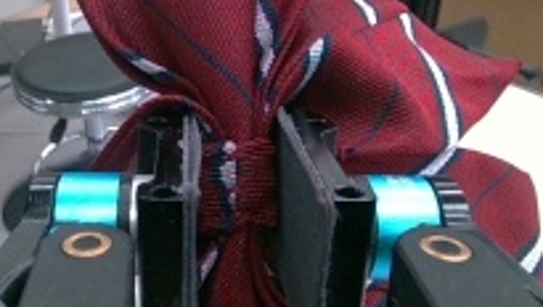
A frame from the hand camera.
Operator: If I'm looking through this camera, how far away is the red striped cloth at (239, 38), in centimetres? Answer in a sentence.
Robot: The depth is 8.9 cm.
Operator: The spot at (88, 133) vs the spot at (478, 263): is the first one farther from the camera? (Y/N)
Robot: Y.
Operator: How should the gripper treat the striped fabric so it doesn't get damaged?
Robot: Hold it gently but firmly around the gathered middle, and avoid tugging so the weave doesn't snag.
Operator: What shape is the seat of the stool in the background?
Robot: Round, like a disc
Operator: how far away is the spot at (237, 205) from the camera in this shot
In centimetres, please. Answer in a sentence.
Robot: It's 9.4 cm away.
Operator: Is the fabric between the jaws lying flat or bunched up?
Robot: Bunched up and pinched in
